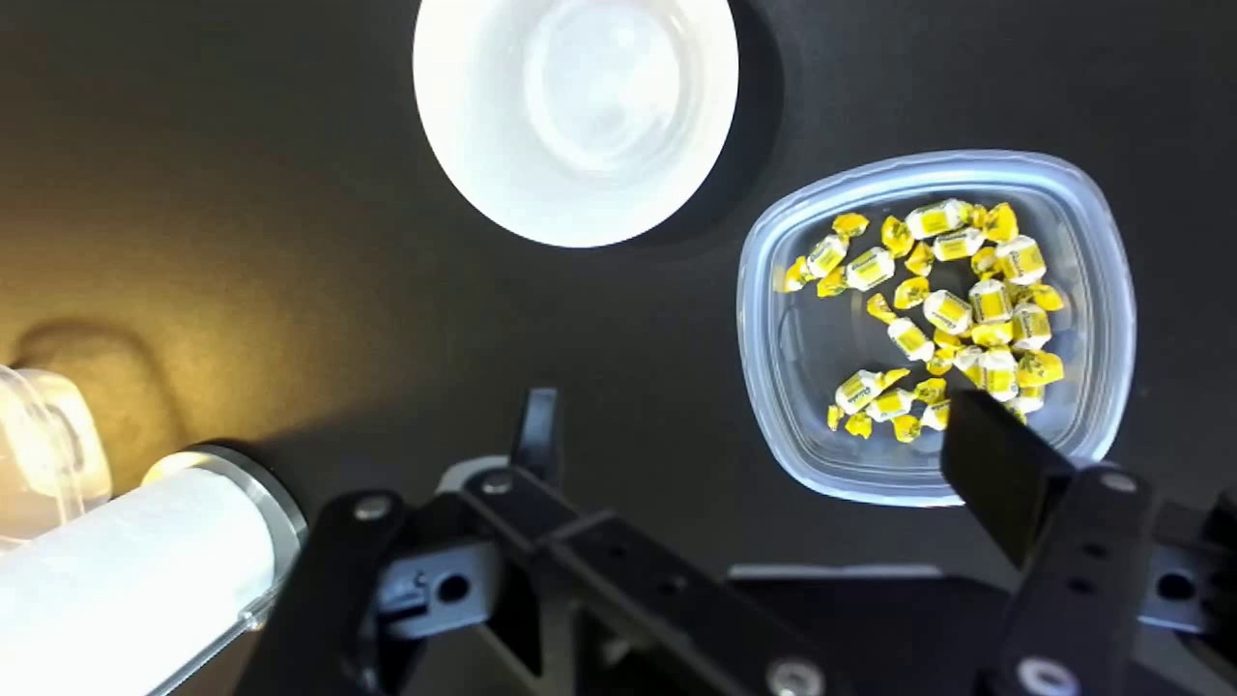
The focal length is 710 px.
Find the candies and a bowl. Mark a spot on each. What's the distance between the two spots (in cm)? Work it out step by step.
Candies: at (991, 300), depth: about 36.9 cm
Bowl: at (575, 192), depth: about 39.9 cm
Gap across the image: about 22.7 cm
Depth gap = 39.9 - 36.9 = 3.0 cm
Total distance = sqrt(gap across the image^2 + depth gap^2) = sqrt(22.7^2 + 3.0^2) = 22.9 cm
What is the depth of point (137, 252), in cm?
54.0
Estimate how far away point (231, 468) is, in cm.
54.6
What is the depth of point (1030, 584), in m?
0.085
